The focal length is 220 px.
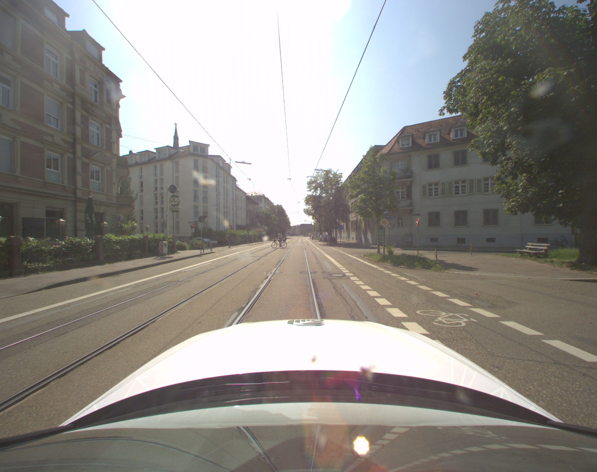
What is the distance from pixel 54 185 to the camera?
15.1m

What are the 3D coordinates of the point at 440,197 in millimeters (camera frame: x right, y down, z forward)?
(15413, -4077, 25063)

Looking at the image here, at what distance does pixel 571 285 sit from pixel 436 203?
20435 millimetres

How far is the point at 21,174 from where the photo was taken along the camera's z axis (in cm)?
1339

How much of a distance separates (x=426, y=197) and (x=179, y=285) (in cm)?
2662

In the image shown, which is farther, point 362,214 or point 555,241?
point 555,241

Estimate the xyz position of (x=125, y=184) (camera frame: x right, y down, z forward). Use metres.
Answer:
(-23.31, -6.56, 29.42)

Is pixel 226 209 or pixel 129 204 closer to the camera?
pixel 129 204

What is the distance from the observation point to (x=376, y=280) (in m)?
7.39

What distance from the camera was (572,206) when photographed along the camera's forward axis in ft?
32.8

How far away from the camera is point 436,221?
25234mm

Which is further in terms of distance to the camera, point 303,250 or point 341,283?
point 303,250

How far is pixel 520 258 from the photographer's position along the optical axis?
12.2m

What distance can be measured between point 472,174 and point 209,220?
38913 mm

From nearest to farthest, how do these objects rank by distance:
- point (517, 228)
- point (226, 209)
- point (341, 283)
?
point (341, 283) < point (517, 228) < point (226, 209)

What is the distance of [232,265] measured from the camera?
11.3m

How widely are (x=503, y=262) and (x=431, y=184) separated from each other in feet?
56.0

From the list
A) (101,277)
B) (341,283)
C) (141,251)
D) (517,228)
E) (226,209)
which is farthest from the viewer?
(226,209)

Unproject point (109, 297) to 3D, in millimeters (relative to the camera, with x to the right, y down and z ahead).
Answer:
(-4909, 1576, 5672)

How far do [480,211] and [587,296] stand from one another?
71.7 feet

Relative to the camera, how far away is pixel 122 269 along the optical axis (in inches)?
406

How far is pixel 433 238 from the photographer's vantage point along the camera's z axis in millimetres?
25569

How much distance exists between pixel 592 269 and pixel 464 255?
6629mm
